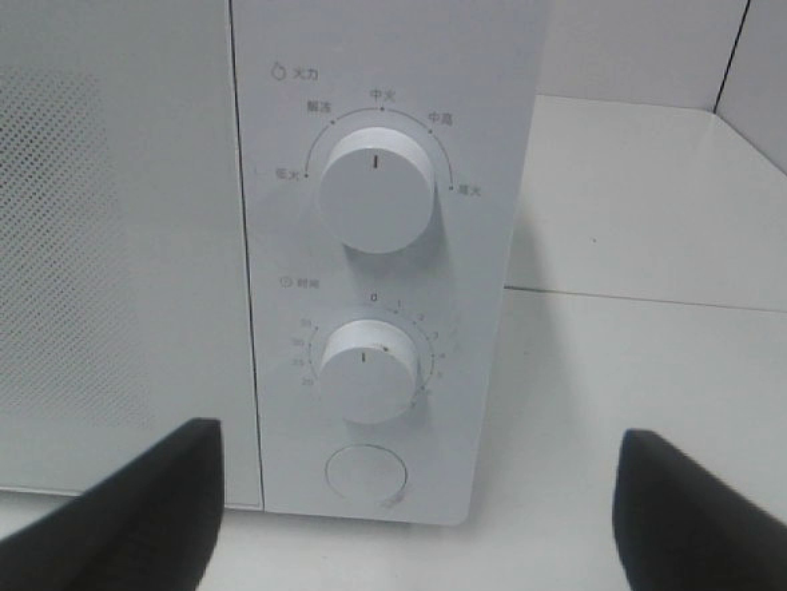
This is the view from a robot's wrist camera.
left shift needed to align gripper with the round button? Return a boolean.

true

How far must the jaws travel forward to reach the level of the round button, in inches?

5.6 inches

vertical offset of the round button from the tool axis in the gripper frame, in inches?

4.1 inches down

